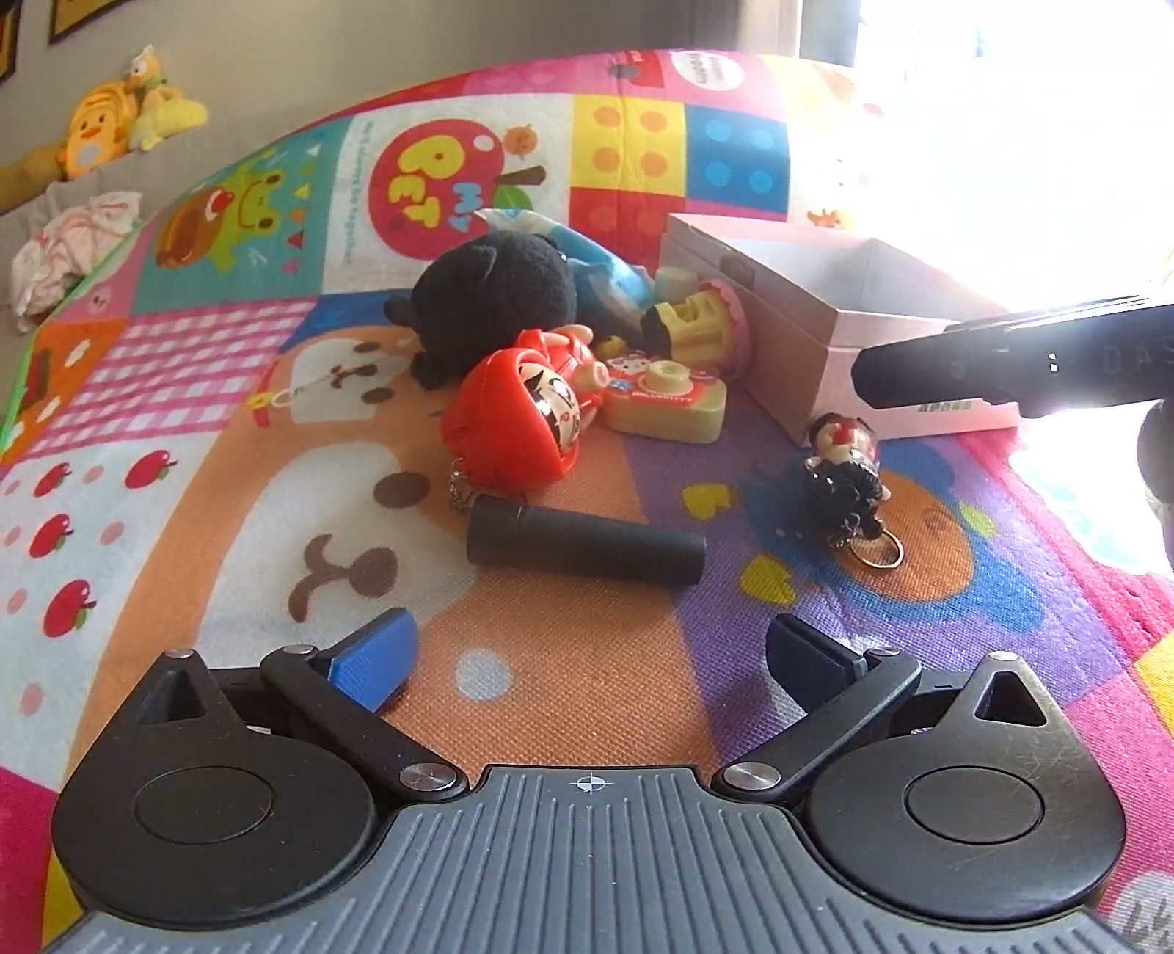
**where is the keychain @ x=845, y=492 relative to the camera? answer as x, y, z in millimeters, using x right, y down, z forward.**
(94, 3, 183)

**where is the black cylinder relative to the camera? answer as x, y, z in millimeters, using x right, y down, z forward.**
(-24, 15, 164)

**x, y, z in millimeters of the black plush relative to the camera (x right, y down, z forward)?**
(-40, -87, 229)

